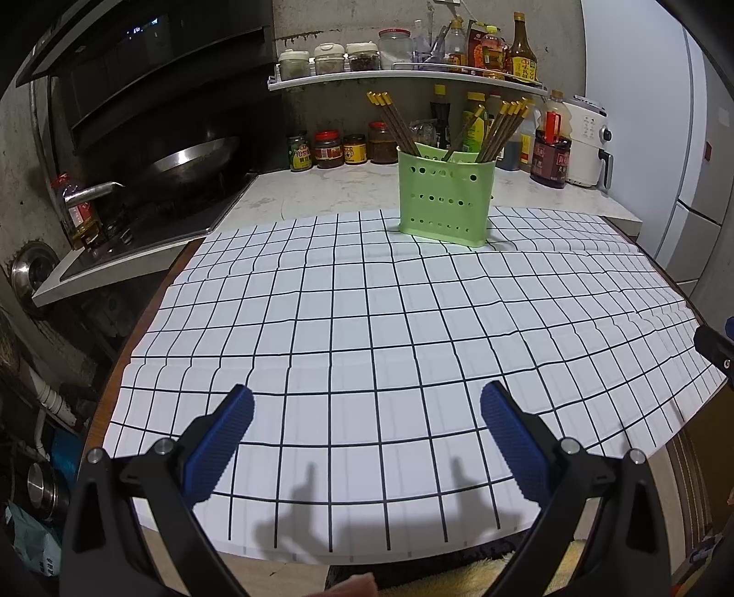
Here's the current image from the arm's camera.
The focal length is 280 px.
camera proximity the white grid cloth at pixel (367, 321) vs the curved shelf at pixel (404, 76): white grid cloth
depth to the point at (350, 364) (inches): 10
the point at (328, 509) depth (from camera) (inches): 6
viewer distance to the green perforated utensil holder at pixel (446, 197) (inches): 14
estimated depth of the point at (492, 529) (inches): 6
closer to viewer the point at (226, 474) vs the point at (402, 230): point at (226, 474)
depth reading for the point at (331, 443) (inches): 8
